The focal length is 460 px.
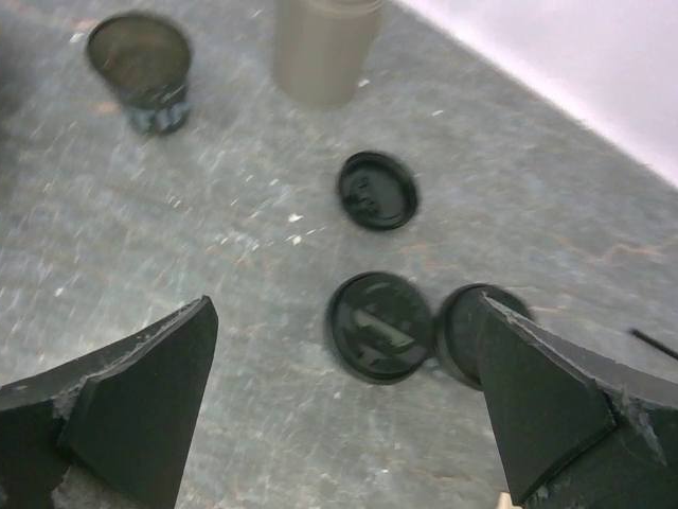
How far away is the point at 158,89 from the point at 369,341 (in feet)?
0.933

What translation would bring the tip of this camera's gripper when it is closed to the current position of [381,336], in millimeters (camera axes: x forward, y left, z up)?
(200, -32, -46)

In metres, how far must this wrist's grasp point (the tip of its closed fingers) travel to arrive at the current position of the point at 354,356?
0.198

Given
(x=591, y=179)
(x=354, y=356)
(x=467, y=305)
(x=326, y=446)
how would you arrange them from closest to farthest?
1. (x=354, y=356)
2. (x=467, y=305)
3. (x=326, y=446)
4. (x=591, y=179)

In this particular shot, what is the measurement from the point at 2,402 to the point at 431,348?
322 mm

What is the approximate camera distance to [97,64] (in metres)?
0.400

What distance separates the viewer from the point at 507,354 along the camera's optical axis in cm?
11.5

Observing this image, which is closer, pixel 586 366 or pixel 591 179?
pixel 586 366

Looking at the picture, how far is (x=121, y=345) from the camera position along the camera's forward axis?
4.07 inches

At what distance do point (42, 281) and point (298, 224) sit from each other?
0.789 feet

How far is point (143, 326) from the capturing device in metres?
0.418

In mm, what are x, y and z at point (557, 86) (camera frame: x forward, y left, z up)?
(609, -296, 227)

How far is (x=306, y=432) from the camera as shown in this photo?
0.413 meters

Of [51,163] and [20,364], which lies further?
[51,163]

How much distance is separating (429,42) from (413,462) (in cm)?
51.0

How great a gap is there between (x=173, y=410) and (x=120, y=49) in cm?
42.2

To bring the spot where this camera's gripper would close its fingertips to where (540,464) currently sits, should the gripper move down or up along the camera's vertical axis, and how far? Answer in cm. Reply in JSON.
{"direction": "down", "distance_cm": 2.7}

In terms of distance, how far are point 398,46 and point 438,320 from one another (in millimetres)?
391

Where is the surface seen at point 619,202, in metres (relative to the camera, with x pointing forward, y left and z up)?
(0.575, -0.359, 0.067)

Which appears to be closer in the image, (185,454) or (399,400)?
(185,454)

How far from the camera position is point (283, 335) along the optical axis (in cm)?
43.9

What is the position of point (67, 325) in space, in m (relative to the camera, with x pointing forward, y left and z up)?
(0.406, 0.240, -0.062)

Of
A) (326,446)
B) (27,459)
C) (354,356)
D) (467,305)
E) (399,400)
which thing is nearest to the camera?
(27,459)

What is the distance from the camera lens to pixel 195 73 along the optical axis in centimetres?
51.9

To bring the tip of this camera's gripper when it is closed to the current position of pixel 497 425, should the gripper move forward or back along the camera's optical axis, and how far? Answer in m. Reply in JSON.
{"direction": "back", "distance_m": 0.025}

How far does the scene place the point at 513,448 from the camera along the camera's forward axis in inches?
4.43

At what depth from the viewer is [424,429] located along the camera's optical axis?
433mm
